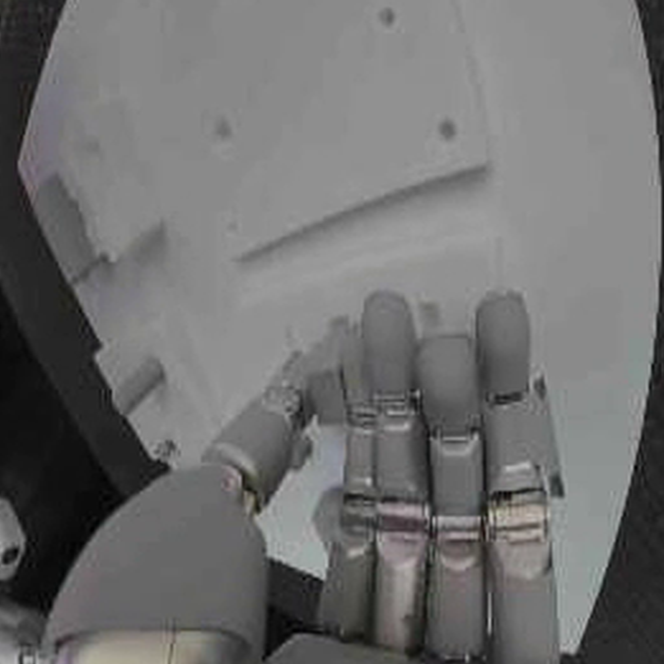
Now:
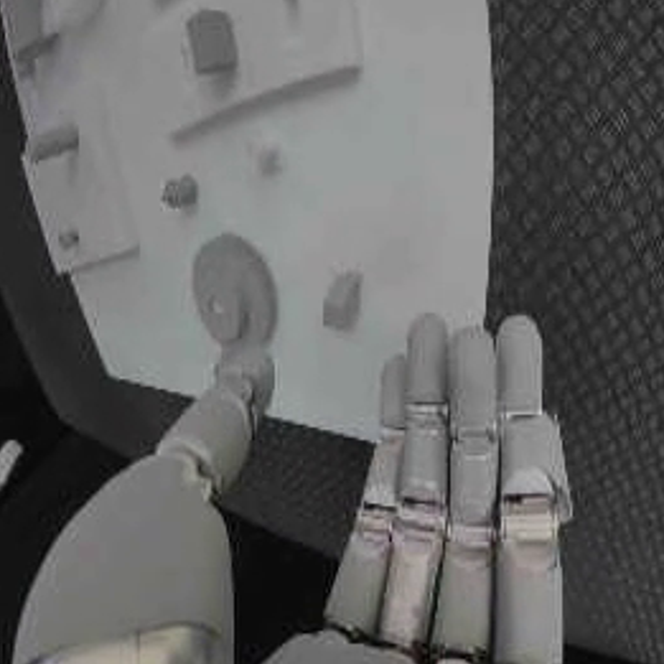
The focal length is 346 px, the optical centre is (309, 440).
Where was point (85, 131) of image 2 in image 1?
[169, 363]
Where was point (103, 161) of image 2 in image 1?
[196, 399]
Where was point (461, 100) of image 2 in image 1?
[612, 423]
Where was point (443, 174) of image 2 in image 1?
[583, 481]
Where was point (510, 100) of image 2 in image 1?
[659, 427]
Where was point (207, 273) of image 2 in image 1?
[334, 523]
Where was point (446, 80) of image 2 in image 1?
[600, 404]
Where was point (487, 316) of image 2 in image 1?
[605, 568]
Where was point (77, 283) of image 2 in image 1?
[172, 462]
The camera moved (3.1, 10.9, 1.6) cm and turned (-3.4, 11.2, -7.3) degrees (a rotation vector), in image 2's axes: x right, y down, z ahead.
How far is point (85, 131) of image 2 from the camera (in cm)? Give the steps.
In image 1: (169, 363)
Lens distortion: too large to triangulate
Depth by eye ≈ 17.5 cm
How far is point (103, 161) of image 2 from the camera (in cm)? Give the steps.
In image 1: (196, 399)
Lens distortion: too large to triangulate
Depth by eye ≈ 18.5 cm
